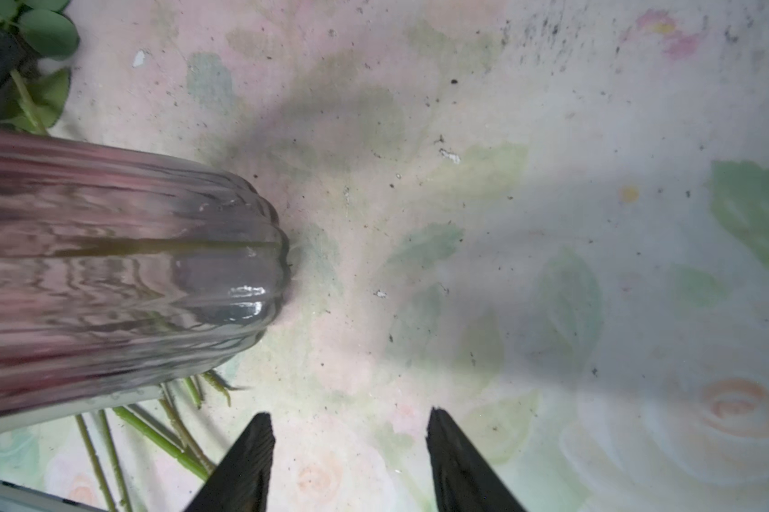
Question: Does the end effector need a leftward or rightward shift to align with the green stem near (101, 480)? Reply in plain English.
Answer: That's left.

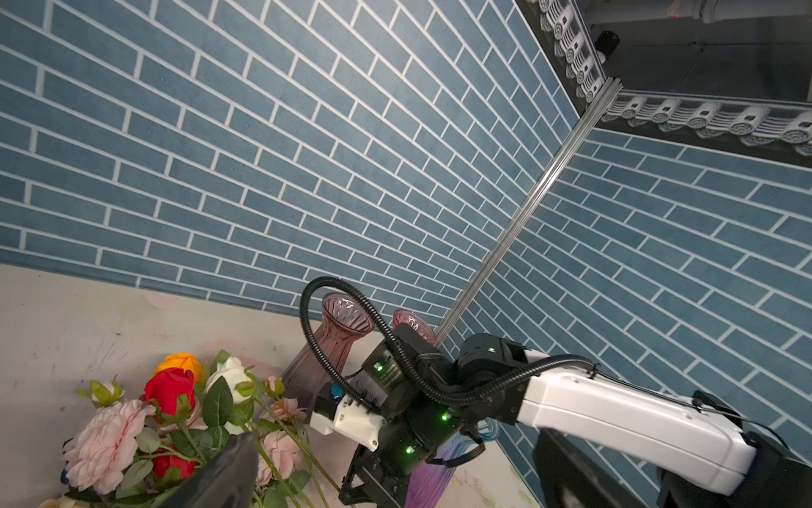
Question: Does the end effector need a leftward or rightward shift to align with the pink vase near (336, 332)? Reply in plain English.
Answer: That's left.

